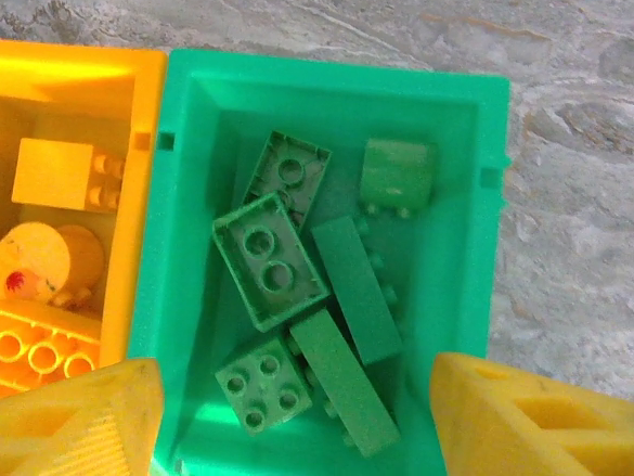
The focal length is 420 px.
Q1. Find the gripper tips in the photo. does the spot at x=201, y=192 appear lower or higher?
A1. higher

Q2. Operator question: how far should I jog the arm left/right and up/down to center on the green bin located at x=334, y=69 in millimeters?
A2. 14 mm right, then 55 mm up

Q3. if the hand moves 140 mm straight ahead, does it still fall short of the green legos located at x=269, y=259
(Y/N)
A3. N

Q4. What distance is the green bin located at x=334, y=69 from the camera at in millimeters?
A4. about 147 mm

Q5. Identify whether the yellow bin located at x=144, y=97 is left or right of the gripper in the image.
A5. left

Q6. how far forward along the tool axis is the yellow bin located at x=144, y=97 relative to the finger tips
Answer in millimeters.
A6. about 89 mm

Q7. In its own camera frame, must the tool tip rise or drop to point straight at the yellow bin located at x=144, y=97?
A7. up

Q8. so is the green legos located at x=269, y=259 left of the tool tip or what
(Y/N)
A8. Y

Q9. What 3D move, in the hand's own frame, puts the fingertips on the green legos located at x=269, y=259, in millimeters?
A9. 10 mm left, then 21 mm down, then 85 mm forward

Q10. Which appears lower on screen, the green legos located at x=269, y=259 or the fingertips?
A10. the fingertips

